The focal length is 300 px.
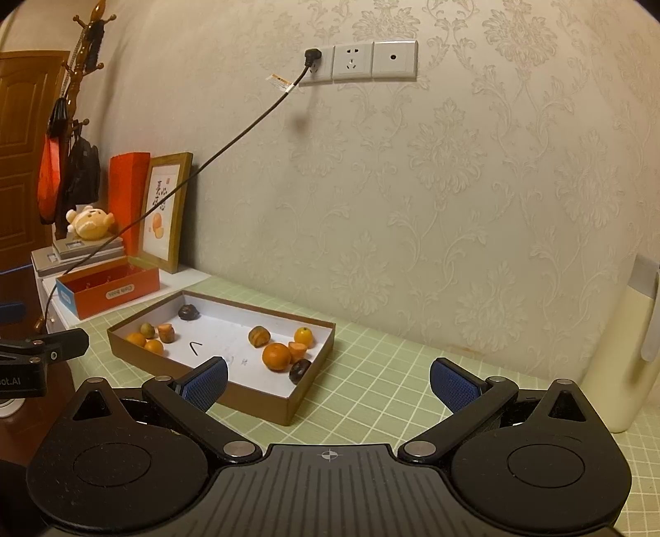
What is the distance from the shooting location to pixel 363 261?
0.610 metres

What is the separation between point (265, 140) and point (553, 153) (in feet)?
1.968

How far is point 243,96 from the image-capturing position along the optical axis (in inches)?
25.74

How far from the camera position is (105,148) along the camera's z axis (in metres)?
1.131

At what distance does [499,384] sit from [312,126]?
63.0cm

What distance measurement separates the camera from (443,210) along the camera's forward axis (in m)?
0.509

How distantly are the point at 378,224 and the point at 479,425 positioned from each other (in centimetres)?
53.5

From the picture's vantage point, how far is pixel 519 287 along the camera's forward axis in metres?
0.469

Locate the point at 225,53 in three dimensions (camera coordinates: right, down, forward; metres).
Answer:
(-0.298, -0.644, 0.650)

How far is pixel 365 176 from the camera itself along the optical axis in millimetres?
564

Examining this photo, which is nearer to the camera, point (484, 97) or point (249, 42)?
point (484, 97)

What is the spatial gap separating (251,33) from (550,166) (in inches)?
30.24

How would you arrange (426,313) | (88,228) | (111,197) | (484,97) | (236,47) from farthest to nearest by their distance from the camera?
(111,197) → (88,228) → (236,47) → (426,313) → (484,97)

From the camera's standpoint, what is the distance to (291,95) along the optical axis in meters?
0.591

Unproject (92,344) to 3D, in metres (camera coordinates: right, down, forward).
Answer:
(-0.426, 0.108, 0.420)

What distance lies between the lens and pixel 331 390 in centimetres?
42.1

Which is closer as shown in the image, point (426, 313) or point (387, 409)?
point (387, 409)

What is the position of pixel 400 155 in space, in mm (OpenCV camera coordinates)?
(126, -235, 520)

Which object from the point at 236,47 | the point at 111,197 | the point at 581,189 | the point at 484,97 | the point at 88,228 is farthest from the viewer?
the point at 111,197

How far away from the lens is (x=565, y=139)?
0.361m

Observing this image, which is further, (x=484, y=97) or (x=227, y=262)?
(x=227, y=262)

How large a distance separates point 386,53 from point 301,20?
257 millimetres

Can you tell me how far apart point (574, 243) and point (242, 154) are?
2.434ft
